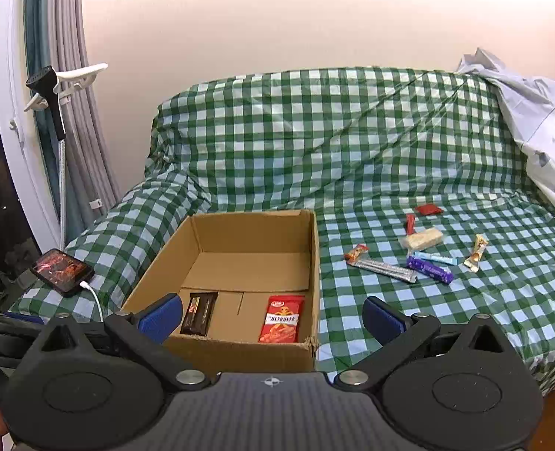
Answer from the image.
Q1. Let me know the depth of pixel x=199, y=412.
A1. 43 mm.

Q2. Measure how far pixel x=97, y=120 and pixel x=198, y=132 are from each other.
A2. 575 mm.

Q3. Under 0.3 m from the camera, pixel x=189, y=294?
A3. Nope.

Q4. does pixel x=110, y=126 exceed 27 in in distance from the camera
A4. Yep.

